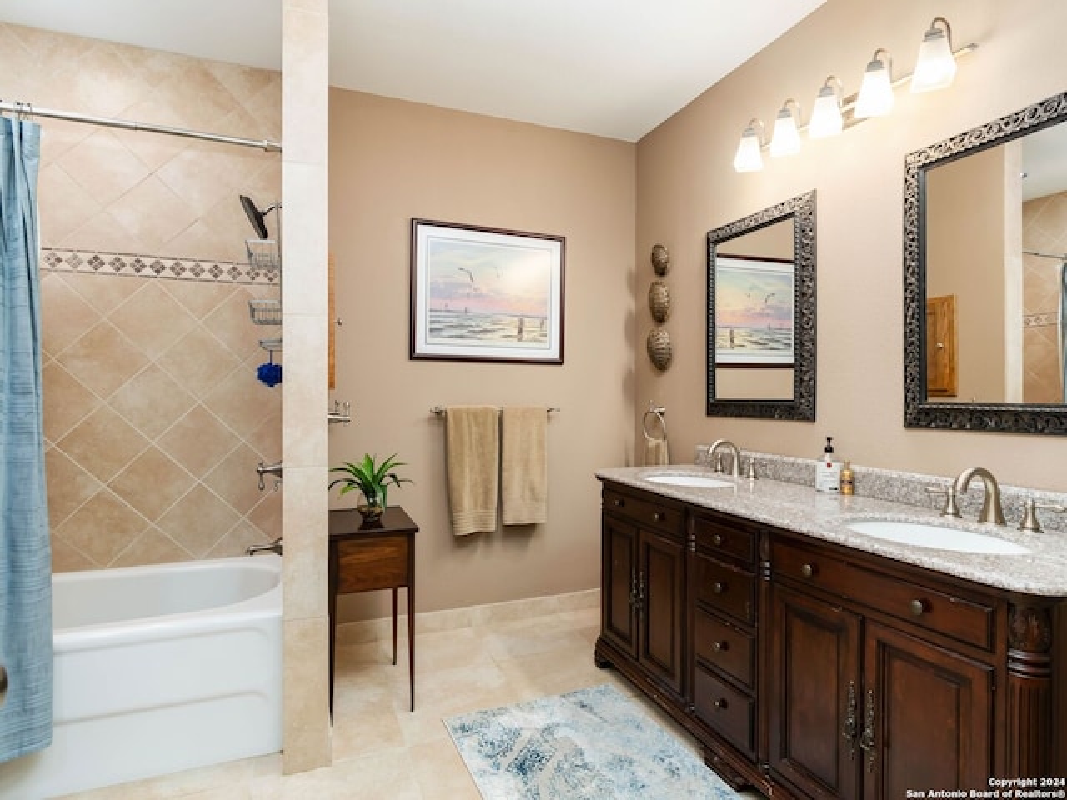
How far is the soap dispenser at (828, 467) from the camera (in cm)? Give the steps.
Opposite edges: (831, 436), (826, 492)
Real size ≈ 20.3 cm
Size in the image = √((831 - 826)² + (492 - 436)²) = 56 px
Focal length ≈ 570 px
Distance = focal length · real size / size in the image = 570 · 20.3 / 56 = 206.6 cm
